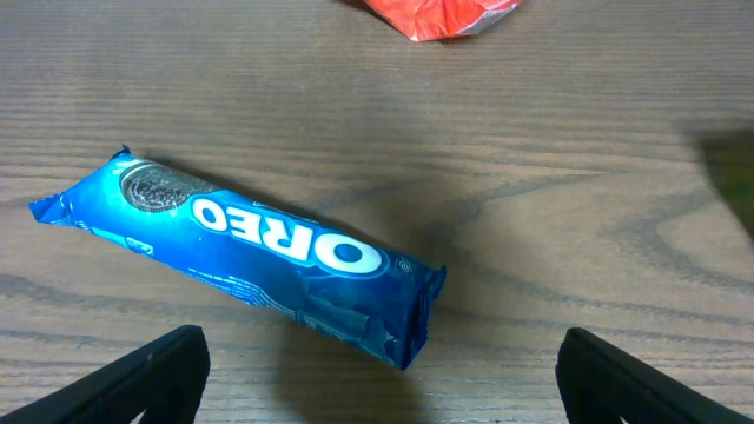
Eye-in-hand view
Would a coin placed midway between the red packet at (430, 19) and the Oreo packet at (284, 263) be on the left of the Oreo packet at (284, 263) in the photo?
no
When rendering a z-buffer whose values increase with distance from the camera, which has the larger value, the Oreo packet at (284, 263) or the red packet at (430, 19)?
the red packet
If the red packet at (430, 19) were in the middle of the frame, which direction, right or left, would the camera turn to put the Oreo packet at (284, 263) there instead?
left
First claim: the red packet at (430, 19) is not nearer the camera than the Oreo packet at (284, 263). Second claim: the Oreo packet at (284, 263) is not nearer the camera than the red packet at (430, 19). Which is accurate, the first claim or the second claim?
the first claim
